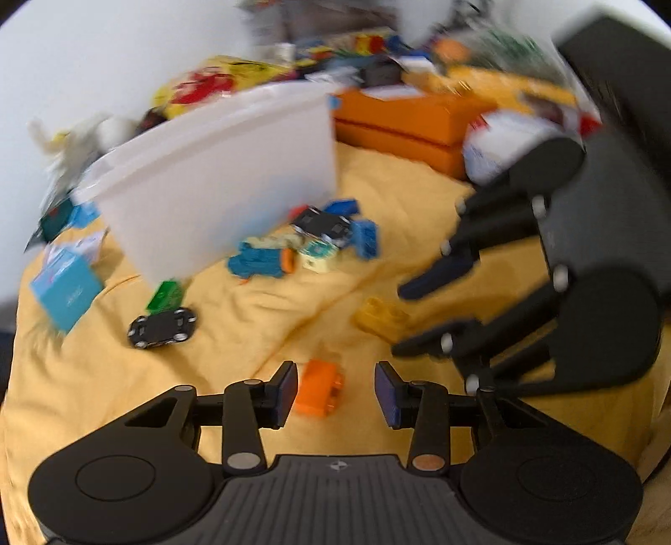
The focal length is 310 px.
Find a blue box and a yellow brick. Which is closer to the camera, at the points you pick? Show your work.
Blue box: pixel (68, 289), depth ≈ 26.4 cm
Yellow brick: pixel (379, 319), depth ≈ 20.7 cm
Depths: 20.7 < 26.4
Closer to the camera: yellow brick
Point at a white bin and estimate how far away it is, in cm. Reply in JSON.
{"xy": [217, 175], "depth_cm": 25.0}
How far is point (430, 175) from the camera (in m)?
0.348
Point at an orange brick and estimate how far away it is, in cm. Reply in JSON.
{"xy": [318, 388], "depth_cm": 17.5}
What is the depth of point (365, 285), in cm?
24.5
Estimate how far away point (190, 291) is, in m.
0.279
